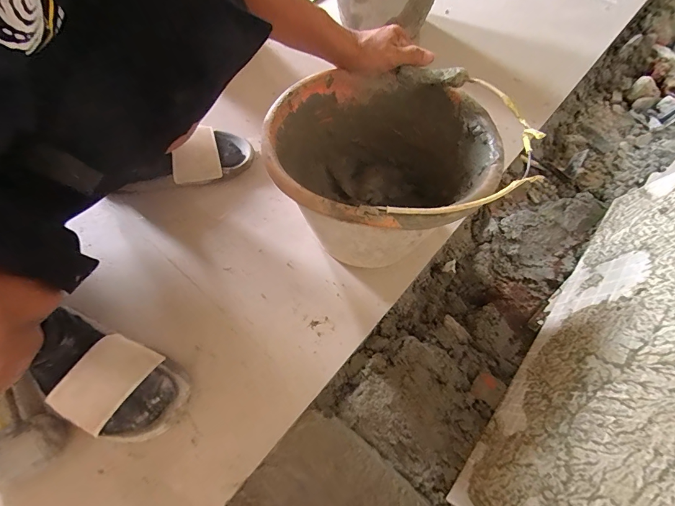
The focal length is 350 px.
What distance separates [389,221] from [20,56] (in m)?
0.31

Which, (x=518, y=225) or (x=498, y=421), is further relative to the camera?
(x=518, y=225)

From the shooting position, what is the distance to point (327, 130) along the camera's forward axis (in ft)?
1.76

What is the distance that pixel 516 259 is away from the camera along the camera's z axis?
0.60 metres

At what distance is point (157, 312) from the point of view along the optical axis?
1.698ft

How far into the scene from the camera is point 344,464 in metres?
0.44

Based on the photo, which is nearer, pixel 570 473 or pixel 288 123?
pixel 570 473

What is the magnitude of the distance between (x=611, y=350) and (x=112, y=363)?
1.925 ft

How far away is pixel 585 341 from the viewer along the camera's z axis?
0.44 m

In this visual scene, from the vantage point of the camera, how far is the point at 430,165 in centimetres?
54.3

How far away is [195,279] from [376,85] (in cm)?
39.5

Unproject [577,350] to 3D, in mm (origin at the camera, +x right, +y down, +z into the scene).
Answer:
(297, 121, 434)

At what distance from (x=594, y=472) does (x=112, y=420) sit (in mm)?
512

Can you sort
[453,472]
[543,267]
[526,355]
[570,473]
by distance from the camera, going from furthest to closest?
[543,267]
[526,355]
[453,472]
[570,473]

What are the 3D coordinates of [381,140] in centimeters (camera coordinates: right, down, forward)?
(7.4, -18.7, 58.2)

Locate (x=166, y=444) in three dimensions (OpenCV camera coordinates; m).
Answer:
(-0.217, 0.243, 0.444)

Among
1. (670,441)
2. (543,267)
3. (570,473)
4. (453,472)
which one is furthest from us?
(543,267)

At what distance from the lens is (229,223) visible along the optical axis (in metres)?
0.59

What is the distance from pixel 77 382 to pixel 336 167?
0.45 m

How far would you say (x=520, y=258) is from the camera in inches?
23.59

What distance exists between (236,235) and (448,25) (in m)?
0.76

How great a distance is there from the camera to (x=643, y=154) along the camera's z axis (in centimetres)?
74.6

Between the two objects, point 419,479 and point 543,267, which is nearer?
point 419,479
